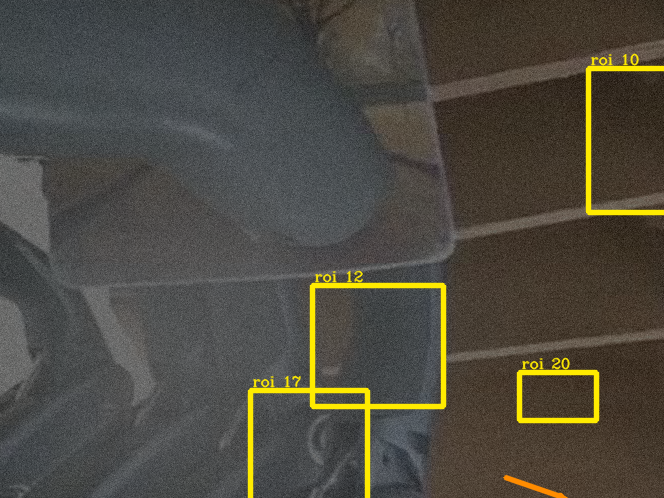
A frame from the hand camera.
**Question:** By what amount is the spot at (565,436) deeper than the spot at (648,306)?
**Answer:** It's 0.045 metres farther away.

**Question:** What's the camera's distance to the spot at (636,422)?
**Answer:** The spot at (636,422) sits about 0.212 metres away.

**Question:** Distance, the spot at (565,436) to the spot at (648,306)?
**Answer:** approx 0.058 metres

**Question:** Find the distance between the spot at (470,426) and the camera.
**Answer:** 0.228 metres.

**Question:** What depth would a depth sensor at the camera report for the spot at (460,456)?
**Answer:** Maybe 0.224 metres.

